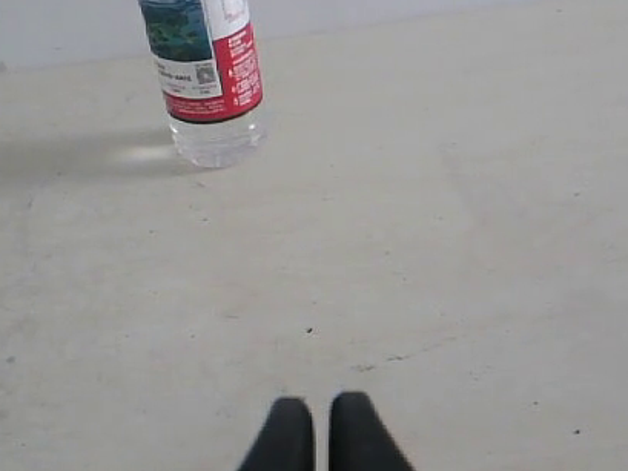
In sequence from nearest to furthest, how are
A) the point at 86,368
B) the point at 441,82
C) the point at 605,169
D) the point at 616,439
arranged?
1. the point at 616,439
2. the point at 86,368
3. the point at 605,169
4. the point at 441,82

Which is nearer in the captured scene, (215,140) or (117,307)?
(117,307)

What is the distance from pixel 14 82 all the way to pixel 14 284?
284 mm

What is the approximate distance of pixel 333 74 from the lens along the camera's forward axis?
602 millimetres

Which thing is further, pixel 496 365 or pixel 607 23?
pixel 607 23

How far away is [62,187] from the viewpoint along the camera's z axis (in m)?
0.507

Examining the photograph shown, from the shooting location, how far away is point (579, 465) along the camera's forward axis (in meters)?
0.299

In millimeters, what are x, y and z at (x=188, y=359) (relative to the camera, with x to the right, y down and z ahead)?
(-61, 61, 369)

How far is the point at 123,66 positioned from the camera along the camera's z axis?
65.3 cm

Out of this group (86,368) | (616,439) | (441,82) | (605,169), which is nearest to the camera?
(616,439)

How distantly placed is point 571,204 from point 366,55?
9.83 inches

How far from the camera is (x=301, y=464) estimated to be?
9.5 centimetres

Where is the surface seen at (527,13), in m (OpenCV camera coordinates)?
(0.183, -0.191, 0.655)

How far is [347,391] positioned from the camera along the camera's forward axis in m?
0.335

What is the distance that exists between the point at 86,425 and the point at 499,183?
272 millimetres

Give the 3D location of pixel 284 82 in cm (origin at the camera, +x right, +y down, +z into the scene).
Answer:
(-2.3, -12.1, 59.8)

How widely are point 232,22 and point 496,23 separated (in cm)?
28.3

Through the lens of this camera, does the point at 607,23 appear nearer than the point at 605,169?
No

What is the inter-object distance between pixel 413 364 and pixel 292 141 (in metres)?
0.223

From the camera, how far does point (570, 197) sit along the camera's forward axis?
0.441 m

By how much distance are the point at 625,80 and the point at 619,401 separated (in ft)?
0.987

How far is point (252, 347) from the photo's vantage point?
37.1 cm

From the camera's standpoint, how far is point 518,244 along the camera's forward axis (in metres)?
0.412
